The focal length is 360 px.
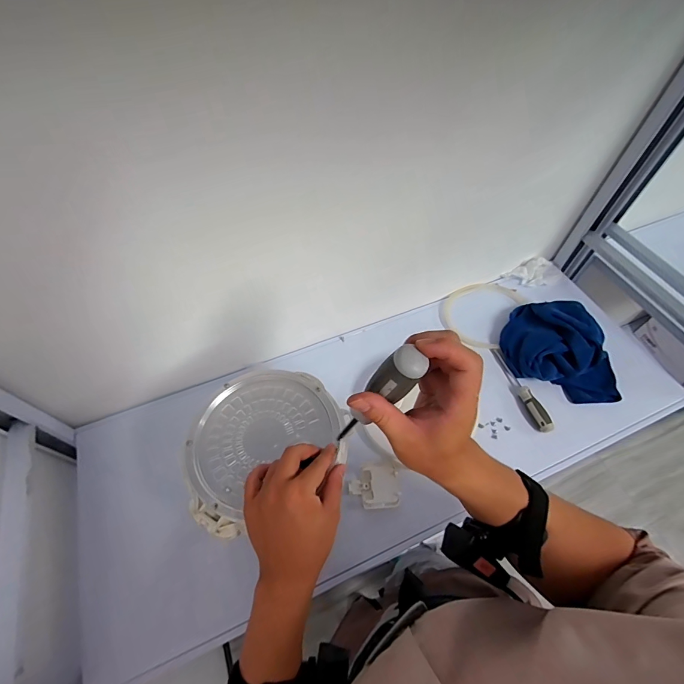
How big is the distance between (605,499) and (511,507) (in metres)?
1.840

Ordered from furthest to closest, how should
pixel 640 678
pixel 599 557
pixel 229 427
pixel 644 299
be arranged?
pixel 644 299
pixel 229 427
pixel 599 557
pixel 640 678

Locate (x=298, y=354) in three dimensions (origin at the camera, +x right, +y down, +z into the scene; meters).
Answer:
(-0.091, 0.026, 0.756)

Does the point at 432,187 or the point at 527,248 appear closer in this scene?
the point at 432,187

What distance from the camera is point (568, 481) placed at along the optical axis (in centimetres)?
172.1

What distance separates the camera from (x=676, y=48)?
1.833ft

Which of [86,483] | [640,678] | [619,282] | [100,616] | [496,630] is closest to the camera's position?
[640,678]

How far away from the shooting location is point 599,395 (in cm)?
70.2

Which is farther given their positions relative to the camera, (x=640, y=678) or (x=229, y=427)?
(x=229, y=427)

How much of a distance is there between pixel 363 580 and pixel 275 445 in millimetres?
1244

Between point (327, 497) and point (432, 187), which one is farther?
point (432, 187)

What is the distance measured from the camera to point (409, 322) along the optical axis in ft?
2.680

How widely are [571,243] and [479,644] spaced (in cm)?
87.4

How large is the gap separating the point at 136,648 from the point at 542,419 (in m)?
0.746

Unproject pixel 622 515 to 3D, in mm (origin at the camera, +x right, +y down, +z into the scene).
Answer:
(1319, 818, 1688)

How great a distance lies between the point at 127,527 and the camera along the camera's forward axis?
1.978 feet

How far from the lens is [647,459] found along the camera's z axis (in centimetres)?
161.8

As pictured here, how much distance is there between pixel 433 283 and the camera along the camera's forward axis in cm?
75.3

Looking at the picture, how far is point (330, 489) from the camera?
40.1 centimetres

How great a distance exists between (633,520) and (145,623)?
203.5 centimetres

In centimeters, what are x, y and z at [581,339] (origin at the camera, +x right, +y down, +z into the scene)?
(45.4, -0.5, 68.1)

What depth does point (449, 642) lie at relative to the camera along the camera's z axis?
0.992 ft

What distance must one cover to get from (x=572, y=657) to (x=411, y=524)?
433mm
